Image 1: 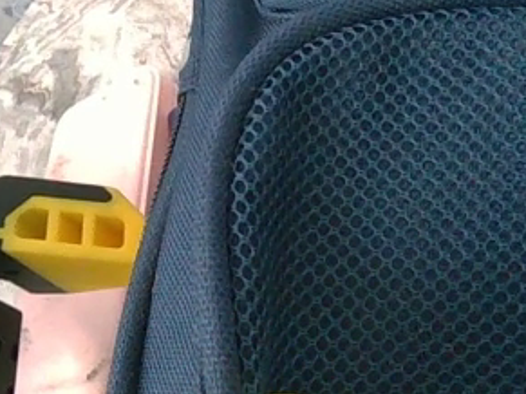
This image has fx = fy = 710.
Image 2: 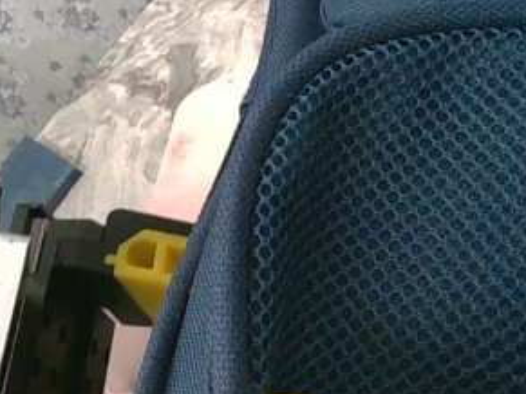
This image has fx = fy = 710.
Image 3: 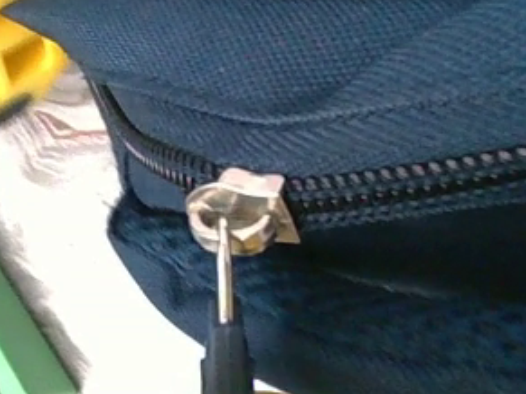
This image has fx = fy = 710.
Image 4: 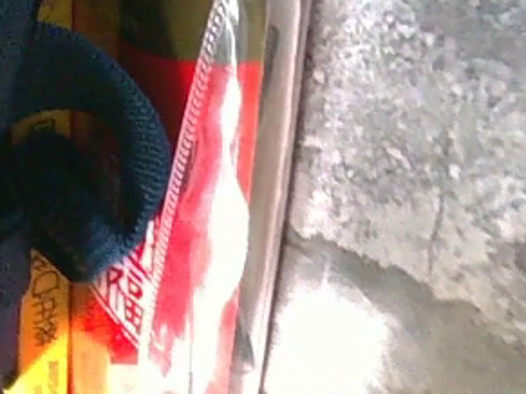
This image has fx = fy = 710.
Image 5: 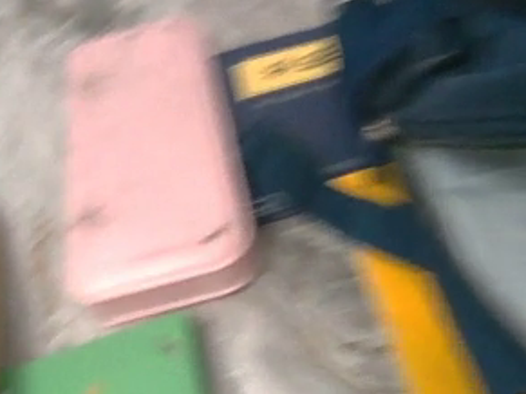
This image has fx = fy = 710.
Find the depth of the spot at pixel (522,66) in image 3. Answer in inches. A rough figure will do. 3in
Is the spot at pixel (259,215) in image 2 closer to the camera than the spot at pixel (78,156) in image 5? yes
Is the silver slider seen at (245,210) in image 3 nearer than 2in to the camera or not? no
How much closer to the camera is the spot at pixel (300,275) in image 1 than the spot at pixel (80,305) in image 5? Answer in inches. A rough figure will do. 10in
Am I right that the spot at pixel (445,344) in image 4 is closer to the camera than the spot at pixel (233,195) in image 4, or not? yes
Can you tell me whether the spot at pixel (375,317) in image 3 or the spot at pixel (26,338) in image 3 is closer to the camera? the spot at pixel (375,317) in image 3
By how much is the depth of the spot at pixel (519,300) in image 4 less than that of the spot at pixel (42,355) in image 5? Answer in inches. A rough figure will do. 10in
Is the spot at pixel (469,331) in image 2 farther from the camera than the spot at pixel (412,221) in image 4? yes
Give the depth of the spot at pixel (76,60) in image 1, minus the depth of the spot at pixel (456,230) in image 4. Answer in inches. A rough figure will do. 18in
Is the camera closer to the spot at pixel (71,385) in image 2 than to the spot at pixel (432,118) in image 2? no
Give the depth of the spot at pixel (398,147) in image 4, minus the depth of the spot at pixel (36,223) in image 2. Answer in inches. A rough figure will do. -7in
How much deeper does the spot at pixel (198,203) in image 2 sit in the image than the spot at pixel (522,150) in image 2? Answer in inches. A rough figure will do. 10in
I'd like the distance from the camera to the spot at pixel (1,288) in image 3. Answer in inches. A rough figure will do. 9in
